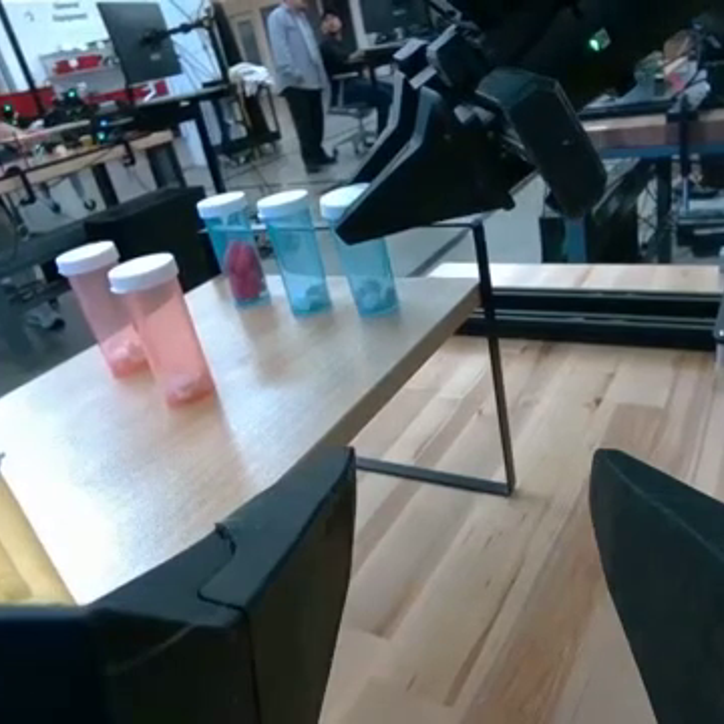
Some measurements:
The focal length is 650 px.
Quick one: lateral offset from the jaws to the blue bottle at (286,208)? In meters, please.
left by 0.082
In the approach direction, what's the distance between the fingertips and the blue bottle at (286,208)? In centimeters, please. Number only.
23.9
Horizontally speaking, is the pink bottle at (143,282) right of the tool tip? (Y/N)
N
